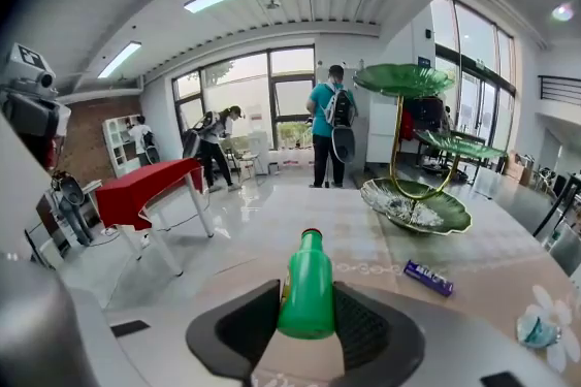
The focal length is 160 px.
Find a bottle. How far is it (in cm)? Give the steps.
Position in the image: (308, 267)
Endpoints: (287, 285), (333, 282)
Size in pixels = √((333 - 287)² + (285 - 282)²) = 46 px
True size ≈ 3.0 cm
Depth = focal length · true size / size in pixels = 160 · 3.0 / 46 = 10.4 cm
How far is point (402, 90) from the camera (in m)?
0.192
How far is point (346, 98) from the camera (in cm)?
157.0
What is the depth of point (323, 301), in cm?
8.8
